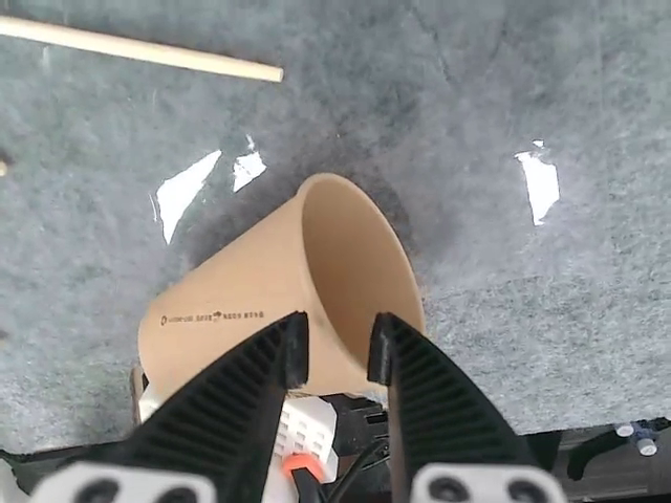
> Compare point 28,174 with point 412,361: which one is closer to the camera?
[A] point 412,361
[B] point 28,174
A
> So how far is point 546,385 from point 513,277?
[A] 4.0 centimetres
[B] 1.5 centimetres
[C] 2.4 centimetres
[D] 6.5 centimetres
D
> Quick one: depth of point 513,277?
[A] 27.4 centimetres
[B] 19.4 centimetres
B
